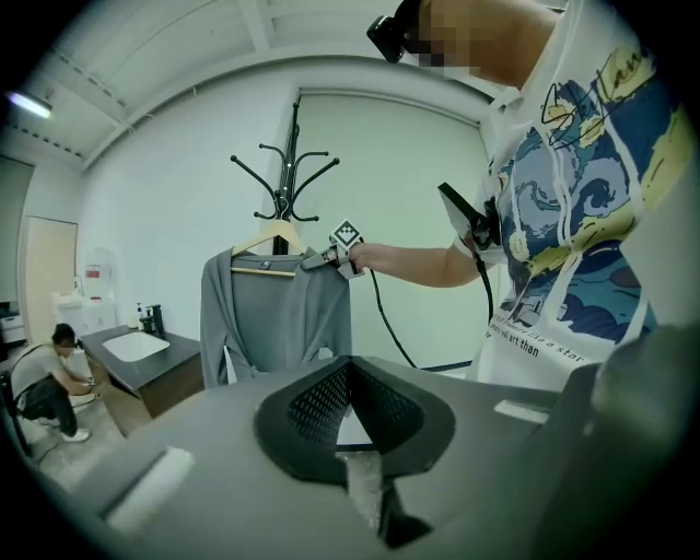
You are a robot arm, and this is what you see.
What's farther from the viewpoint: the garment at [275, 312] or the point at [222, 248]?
The point at [222, 248]
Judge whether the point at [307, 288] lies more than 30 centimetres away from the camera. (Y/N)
Y
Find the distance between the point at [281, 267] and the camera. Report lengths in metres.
~0.465 metres
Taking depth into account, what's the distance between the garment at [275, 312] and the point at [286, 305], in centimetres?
~4.1 centimetres
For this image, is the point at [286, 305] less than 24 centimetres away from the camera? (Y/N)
N
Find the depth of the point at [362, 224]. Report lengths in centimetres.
~91.5 centimetres
